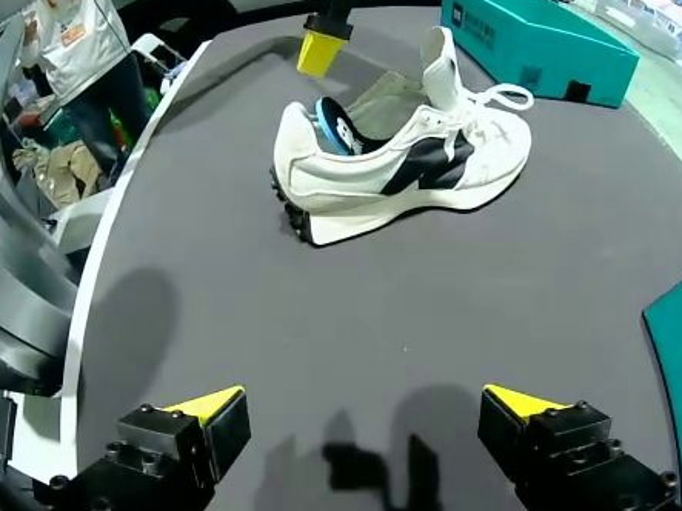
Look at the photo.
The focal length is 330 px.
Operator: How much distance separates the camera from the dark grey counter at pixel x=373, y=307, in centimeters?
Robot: roughly 27.2 centimeters
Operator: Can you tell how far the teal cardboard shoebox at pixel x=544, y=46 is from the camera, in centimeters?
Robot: roughly 36.2 centimeters
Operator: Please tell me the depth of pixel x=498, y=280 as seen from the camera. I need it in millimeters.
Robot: roughly 271 millimeters
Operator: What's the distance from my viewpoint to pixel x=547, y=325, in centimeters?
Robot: roughly 24.1 centimeters
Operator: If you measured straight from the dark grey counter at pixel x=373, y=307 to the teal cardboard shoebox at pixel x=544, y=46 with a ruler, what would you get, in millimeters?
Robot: roughly 482 millimeters
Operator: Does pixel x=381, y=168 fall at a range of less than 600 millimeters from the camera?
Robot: yes
